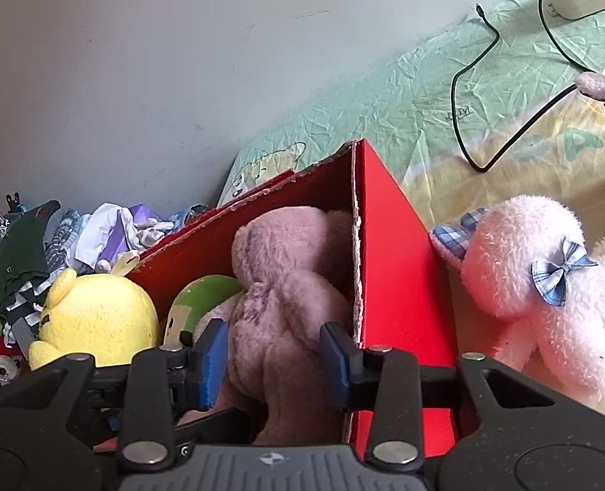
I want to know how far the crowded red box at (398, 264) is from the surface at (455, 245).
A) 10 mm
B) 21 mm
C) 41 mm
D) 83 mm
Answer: D) 83 mm
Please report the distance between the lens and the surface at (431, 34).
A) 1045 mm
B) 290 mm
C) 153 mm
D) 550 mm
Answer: D) 550 mm
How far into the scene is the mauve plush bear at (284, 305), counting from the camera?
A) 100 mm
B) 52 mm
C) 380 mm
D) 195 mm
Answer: D) 195 mm
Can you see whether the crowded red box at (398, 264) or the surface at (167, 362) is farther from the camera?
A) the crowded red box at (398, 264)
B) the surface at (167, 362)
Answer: A) the crowded red box at (398, 264)
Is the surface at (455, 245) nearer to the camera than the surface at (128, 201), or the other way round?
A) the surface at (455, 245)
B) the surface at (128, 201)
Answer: A) the surface at (455, 245)
